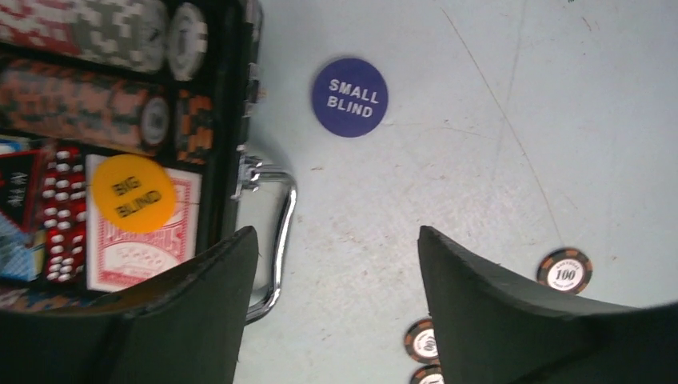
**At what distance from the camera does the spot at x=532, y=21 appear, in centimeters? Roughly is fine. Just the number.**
21

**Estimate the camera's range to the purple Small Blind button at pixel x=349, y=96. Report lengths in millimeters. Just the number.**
215

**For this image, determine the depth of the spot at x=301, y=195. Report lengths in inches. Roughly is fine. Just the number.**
9

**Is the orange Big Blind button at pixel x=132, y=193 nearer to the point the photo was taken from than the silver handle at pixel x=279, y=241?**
yep

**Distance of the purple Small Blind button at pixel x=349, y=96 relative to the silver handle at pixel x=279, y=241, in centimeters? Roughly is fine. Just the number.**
11

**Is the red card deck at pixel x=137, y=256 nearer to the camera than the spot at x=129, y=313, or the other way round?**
spot at x=129, y=313

